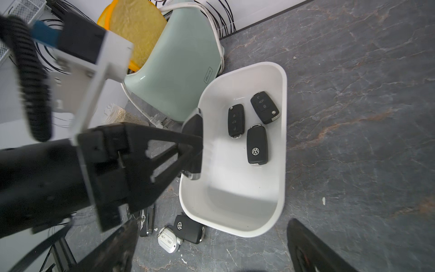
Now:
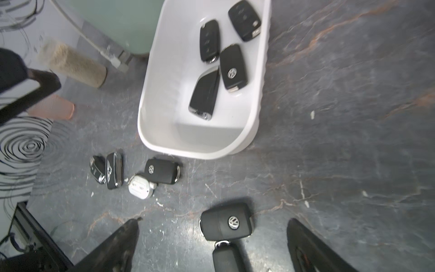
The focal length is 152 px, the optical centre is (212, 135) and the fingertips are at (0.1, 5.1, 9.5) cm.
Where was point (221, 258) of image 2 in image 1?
out of view
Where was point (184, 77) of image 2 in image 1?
[215, 147]
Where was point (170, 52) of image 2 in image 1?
[204, 128]
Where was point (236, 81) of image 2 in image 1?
[258, 159]
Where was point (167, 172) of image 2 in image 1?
[193, 231]
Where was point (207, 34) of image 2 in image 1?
[234, 115]
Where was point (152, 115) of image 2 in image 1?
[190, 183]
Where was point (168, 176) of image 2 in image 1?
[194, 235]
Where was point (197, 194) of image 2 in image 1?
[219, 258]
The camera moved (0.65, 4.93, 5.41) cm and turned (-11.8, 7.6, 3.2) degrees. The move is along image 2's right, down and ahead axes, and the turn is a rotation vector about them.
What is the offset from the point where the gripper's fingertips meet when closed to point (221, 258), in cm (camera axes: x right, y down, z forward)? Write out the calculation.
Same point in image 1: out of view, so can't triangulate
Depth by eye: about 17.3 cm
Right of the camera: about 1.0 cm
Down from the camera: about 13.1 cm
From the fingertips = (right, down, depth) - fingertips = (1.0, 13.1, 17.3) - (0.1, 5.1, 9.5) = (0.9, 8.0, 7.8) cm
Between the fingers? no
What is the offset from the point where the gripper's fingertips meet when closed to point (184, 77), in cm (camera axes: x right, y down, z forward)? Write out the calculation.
Same point in image 1: (215, 147)
Lens distortion: small, but non-square pixels can throw off triangulation
Depth by eye: about 26.4 cm
Right of the camera: about -4.9 cm
Down from the camera: about -9.4 cm
From the fingertips = (right, down, depth) - fingertips = (-4.9, -9.4, 26.4) - (0.1, 5.1, 9.5) = (-5.0, -14.5, 16.9) cm
Between the fingers? no
